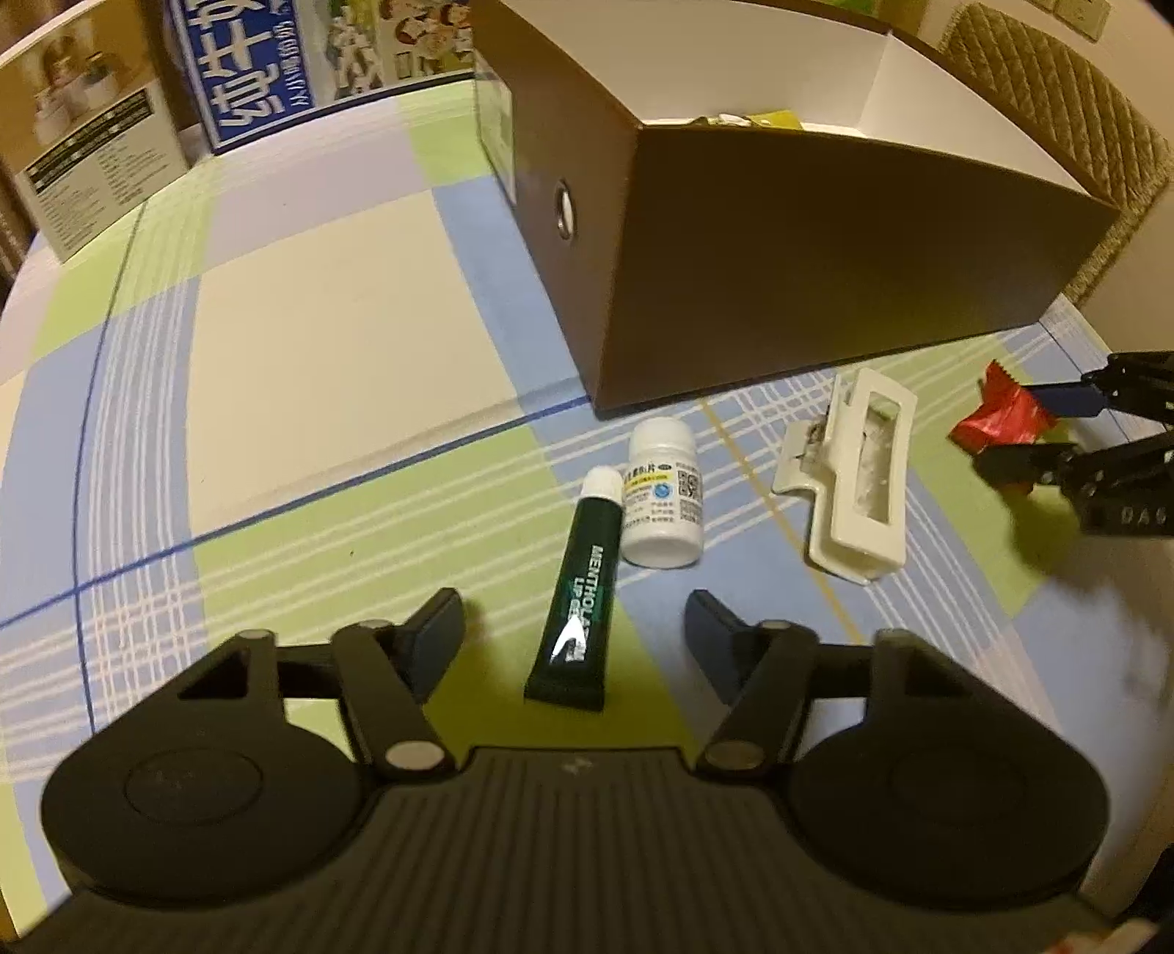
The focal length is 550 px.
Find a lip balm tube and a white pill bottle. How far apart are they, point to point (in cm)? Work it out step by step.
Lip balm tube: pixel (577, 602), depth: about 16.9 cm
White pill bottle: pixel (661, 503), depth: about 17.1 cm
Difference in the image plane: about 4.1 cm
Depth difference = 17.1 - 16.9 = 0.2 cm
Total distance = sqrt(difference in the image plane^2 + depth difference^2) = sqrt(4.1^2 + 0.2^2) = 4.1 cm
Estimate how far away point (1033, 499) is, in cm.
20.8
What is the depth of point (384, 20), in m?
0.292
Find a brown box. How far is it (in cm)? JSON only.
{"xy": [808, 243], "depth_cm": 15.6}
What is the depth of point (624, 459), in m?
0.207
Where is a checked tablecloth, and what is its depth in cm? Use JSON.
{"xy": [309, 353], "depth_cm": 22.2}
